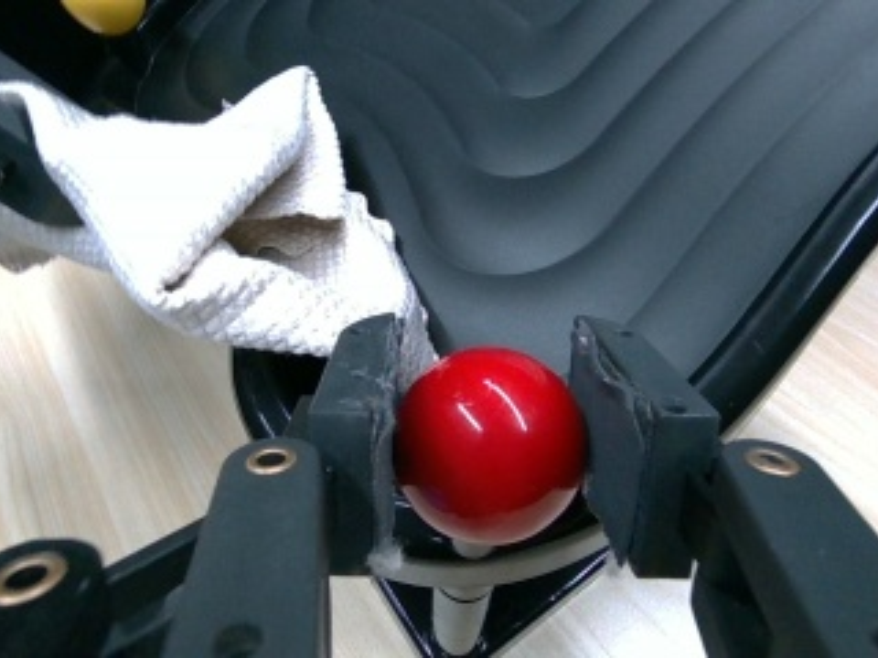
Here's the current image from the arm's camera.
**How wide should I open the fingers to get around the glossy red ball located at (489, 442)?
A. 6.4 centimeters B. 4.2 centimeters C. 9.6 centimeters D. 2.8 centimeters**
D

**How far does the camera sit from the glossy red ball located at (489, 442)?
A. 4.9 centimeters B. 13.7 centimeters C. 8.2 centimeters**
C

